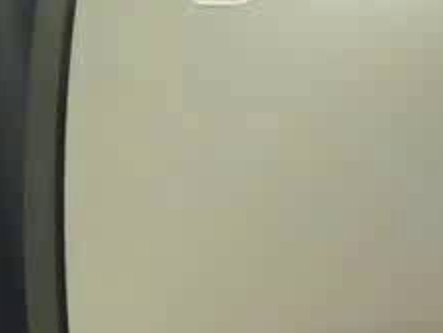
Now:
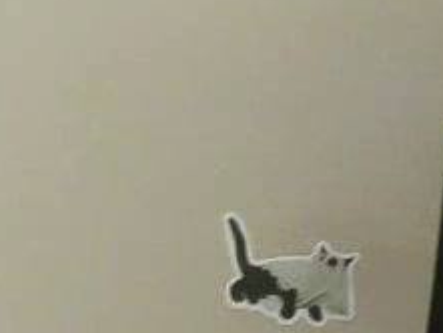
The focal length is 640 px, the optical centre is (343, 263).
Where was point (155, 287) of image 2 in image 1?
out of view
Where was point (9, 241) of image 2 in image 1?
out of view
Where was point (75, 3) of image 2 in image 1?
[206, 223]
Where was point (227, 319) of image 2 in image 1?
out of view
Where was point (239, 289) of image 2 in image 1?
out of view
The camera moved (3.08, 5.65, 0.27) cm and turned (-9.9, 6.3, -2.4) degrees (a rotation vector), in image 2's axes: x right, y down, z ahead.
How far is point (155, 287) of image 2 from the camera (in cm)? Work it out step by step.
In image 1: out of view, so can't triangulate
Depth: about 24.9 cm
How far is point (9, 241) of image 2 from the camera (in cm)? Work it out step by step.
In image 1: out of view, so can't triangulate
Depth: about 24.2 cm
